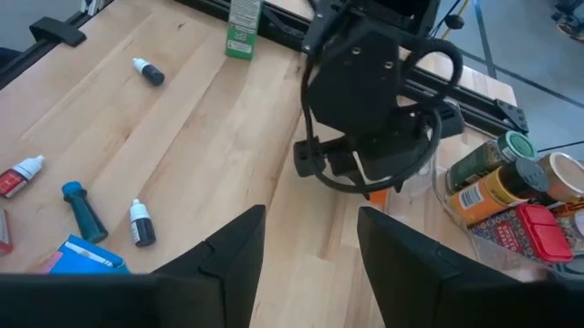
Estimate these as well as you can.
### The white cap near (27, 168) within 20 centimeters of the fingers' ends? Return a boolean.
False

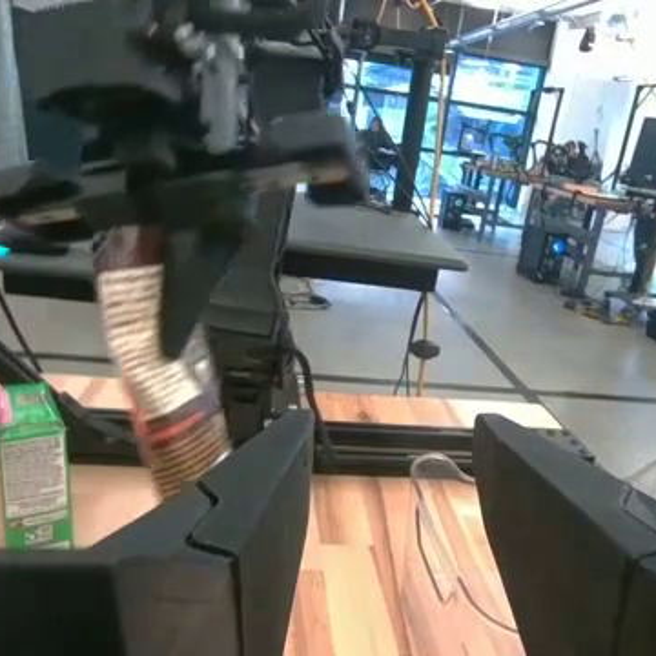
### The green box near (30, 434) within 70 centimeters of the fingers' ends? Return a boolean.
True

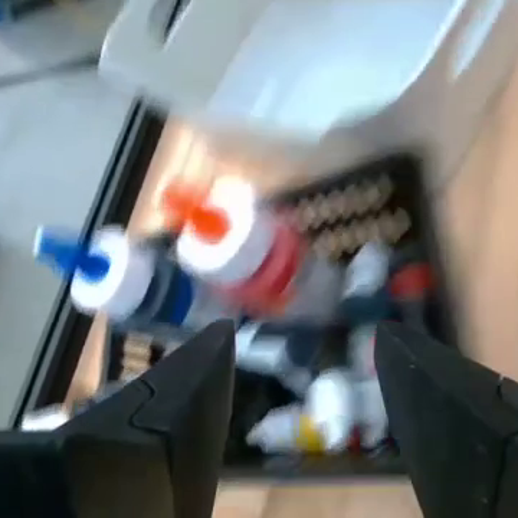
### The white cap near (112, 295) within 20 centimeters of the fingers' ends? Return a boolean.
True

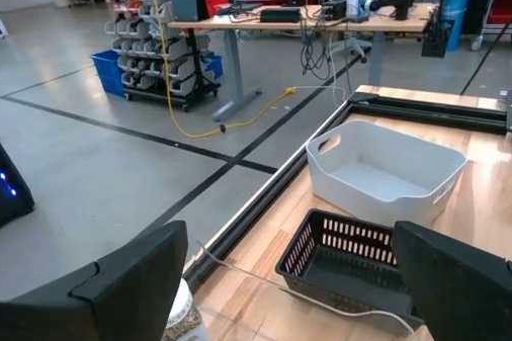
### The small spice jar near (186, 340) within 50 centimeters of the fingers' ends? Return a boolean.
True

